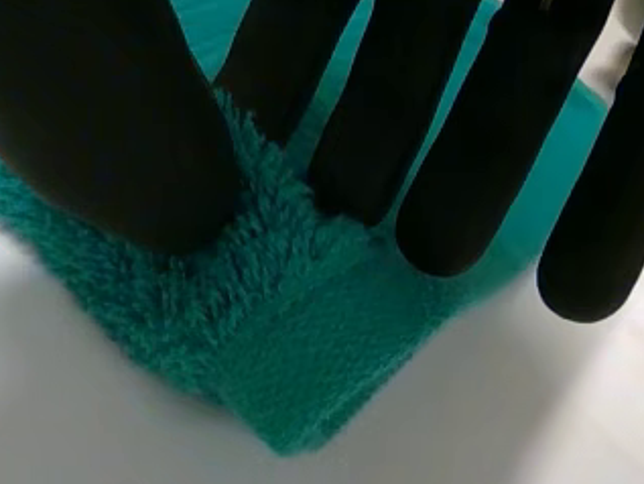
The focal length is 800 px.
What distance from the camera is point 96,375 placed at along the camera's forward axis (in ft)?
0.389

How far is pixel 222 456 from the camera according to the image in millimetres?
118

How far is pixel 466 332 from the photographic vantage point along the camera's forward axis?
0.523 ft

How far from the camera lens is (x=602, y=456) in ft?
0.505

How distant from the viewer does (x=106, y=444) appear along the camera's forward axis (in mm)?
113

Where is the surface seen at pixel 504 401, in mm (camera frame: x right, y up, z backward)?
(36, -31, -153)

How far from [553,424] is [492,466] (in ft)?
0.070

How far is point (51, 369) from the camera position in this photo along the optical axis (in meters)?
0.116

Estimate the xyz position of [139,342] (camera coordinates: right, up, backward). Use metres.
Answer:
(-0.028, -0.016, -0.123)

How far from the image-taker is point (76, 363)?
118 mm

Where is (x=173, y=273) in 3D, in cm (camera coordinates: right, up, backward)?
(-2.3, -0.5, -12.4)

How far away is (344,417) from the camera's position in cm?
13.0

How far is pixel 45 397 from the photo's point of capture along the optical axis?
11.3 centimetres
